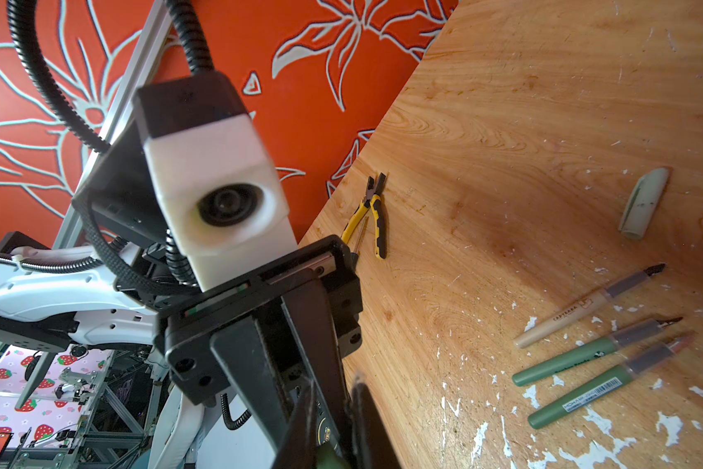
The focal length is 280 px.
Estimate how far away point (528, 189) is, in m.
0.320
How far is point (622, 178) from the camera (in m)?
0.257
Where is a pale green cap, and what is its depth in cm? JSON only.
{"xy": [645, 201], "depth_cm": 23.1}
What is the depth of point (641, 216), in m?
0.230
